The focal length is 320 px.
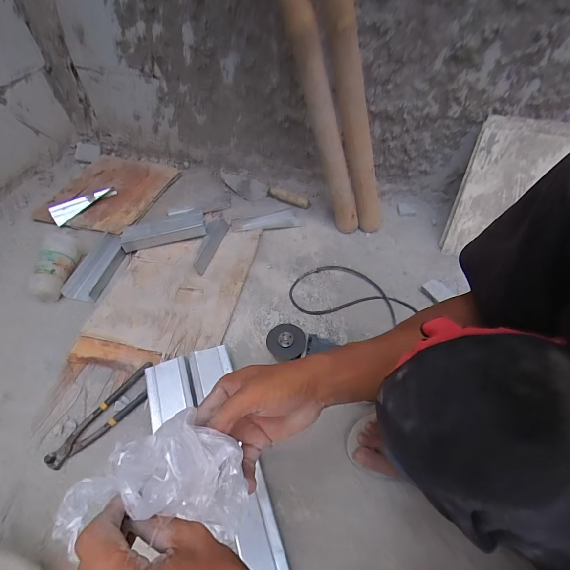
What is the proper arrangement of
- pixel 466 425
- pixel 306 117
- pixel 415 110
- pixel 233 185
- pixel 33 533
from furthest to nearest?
pixel 233 185
pixel 306 117
pixel 415 110
pixel 33 533
pixel 466 425

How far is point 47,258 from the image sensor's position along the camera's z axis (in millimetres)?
740

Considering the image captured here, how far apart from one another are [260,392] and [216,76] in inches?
34.48

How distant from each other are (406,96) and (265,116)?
1.233 ft

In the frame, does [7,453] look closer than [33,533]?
No

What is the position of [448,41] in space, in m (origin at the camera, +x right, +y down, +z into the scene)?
(0.334, -0.498, 0.652)

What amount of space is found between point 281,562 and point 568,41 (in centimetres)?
103.1

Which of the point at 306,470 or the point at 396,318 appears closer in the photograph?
the point at 306,470

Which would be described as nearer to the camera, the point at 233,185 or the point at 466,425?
the point at 466,425

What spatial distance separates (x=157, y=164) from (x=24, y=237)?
17.95 inches

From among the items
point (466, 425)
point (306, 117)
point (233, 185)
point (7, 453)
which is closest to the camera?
point (466, 425)

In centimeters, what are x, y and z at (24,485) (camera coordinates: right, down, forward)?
(-43.4, 33.4, 53.1)

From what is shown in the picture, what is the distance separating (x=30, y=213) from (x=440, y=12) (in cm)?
117.6

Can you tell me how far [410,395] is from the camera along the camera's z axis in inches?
7.99

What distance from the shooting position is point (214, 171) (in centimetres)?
108.6

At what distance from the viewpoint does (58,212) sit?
0.91 meters

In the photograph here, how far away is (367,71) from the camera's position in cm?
72.3

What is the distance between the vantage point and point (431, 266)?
0.80 m

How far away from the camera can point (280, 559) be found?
1.464ft

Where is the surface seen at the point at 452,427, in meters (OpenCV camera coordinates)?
(0.092, 0.078, 0.176)

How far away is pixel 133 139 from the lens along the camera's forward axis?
114.4cm

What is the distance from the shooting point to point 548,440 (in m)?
0.16

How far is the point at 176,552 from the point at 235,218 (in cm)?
80.9
